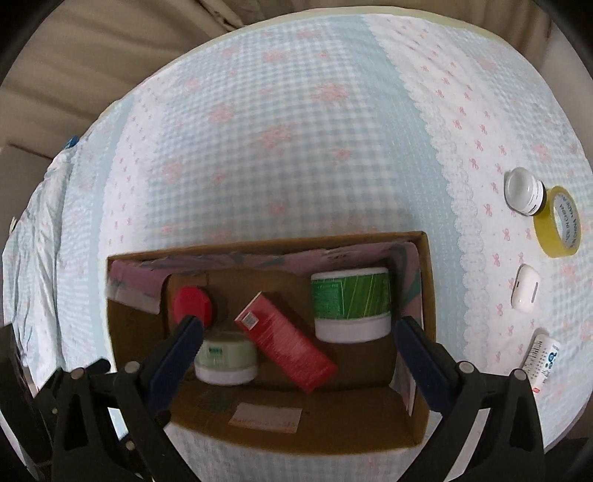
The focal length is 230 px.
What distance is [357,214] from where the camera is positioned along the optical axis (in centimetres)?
23.7

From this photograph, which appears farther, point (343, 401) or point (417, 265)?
point (343, 401)

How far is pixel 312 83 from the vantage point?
0.267 m

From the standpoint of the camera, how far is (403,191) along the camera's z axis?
0.227 meters

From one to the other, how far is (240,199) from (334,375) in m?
0.231

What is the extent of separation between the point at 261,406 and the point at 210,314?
0.111 meters

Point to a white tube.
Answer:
(542, 357)

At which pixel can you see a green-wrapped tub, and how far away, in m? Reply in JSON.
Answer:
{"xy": [350, 303], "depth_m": 0.167}

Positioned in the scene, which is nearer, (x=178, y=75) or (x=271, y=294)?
(x=271, y=294)

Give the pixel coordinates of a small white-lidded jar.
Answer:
(524, 191)

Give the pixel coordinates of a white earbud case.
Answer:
(525,293)

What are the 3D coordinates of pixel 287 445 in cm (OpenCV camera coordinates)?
(-0.8, 15.5, 13.7)

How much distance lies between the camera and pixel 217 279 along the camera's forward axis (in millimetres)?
259

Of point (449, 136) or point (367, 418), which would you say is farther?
point (449, 136)

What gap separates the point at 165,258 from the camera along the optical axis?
0.186 m

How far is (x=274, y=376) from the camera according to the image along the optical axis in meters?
0.231

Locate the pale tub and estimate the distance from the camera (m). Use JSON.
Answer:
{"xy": [227, 357], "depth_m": 0.194}

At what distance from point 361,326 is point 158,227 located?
12.12 inches

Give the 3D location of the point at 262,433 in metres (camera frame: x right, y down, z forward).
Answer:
(-0.030, 0.157, 0.152)

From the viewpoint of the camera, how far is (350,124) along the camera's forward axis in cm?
24.8

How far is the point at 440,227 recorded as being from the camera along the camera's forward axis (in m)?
0.214
